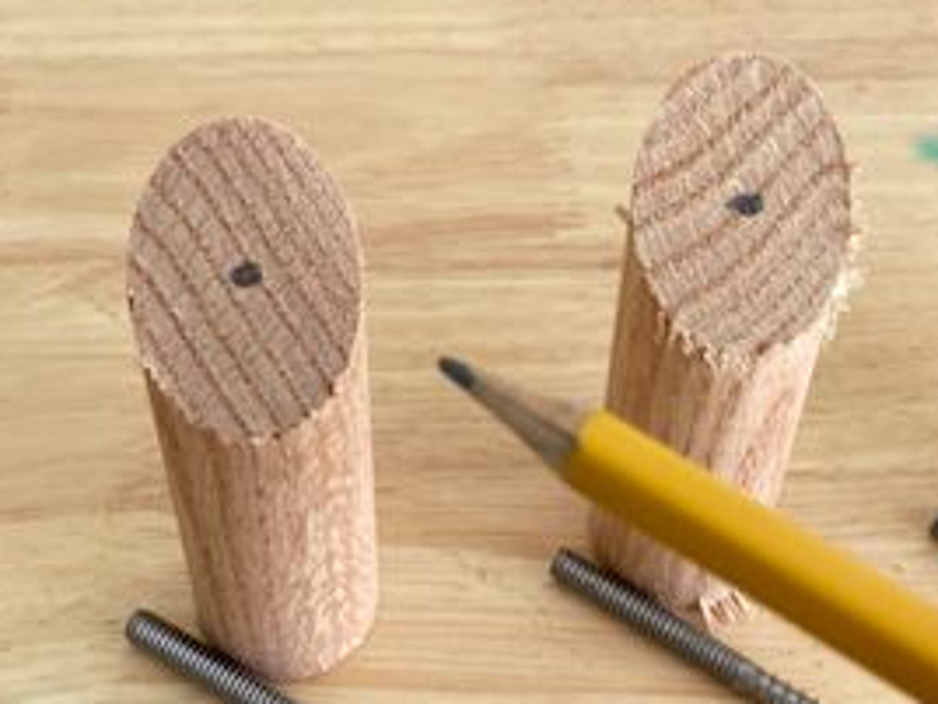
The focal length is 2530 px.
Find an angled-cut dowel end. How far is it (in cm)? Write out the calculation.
Position in the image: (726, 292)
Opposite edges: (677, 607), (761, 61)
Span in pixels = √((761 − 677)² + (607 − 61)²) = 552 px
True span ≈ 6.2 cm
Depth = focal length × true span / span in pixels = 2530 × 6.2 / 552 = 28.4 cm
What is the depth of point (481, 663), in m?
0.318
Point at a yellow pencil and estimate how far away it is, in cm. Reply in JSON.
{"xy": [792, 569], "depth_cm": 22.1}
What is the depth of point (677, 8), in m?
0.394
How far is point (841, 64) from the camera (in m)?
0.386
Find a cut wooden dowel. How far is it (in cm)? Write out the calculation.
Position in the image: (257, 394)
Opposite edges: (222, 120), (299, 674)
Span in pixels = √((299 − 222)² + (674 − 120)²) = 559 px
True span ≈ 6.2 cm
Depth = focal length × true span / span in pixels = 2530 × 6.2 / 559 = 28.1 cm
